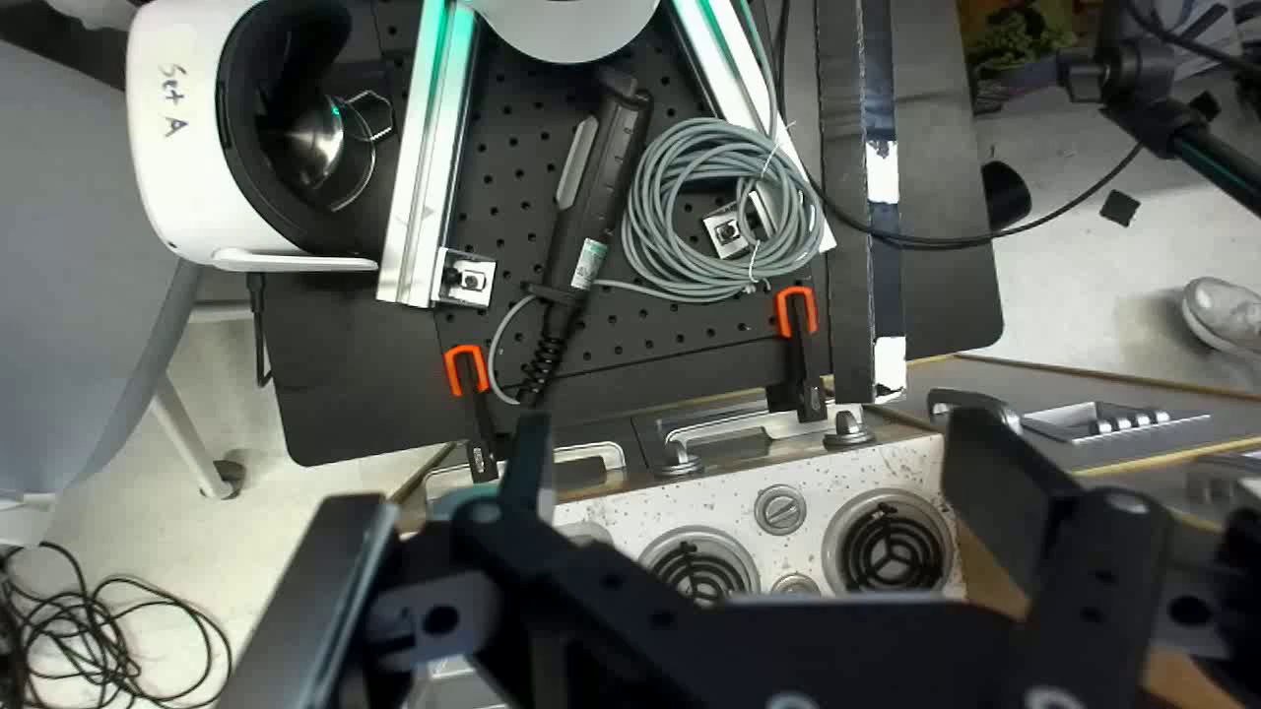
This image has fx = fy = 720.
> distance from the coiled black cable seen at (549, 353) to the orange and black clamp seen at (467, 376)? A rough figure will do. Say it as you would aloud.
Sixty-seven millimetres.
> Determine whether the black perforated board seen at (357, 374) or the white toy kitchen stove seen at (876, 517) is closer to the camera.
The black perforated board.
